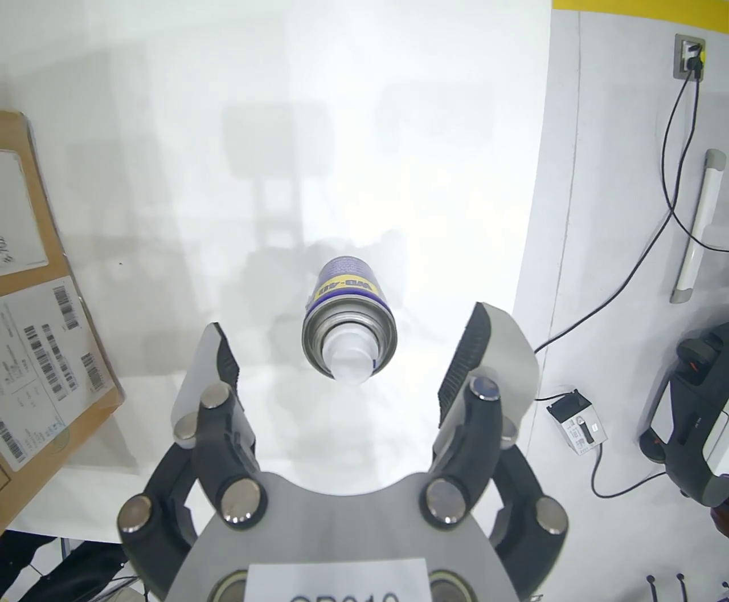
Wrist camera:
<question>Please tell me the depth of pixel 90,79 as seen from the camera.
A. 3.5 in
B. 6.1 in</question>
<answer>B. 6.1 in</answer>
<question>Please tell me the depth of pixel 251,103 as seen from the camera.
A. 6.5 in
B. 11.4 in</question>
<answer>A. 6.5 in</answer>
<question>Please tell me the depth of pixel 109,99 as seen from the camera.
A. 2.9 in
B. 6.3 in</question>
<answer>B. 6.3 in</answer>
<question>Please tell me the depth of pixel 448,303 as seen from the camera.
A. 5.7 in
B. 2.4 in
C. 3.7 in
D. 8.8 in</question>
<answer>D. 8.8 in</answer>
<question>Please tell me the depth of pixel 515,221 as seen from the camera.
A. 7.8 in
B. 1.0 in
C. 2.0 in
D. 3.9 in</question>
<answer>A. 7.8 in</answer>
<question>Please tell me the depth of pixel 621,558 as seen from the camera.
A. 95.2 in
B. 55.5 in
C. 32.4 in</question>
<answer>B. 55.5 in</answer>
